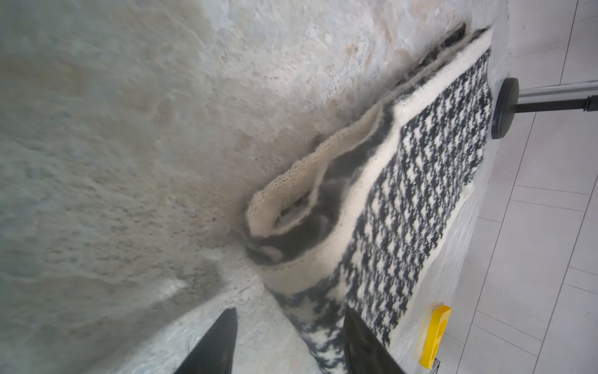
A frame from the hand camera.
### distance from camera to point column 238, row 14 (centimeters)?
8.5 centimeters

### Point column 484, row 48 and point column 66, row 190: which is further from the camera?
point column 484, row 48

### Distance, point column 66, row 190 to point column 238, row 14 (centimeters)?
8.5 centimeters

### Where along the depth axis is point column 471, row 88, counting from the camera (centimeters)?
26.9 centimeters

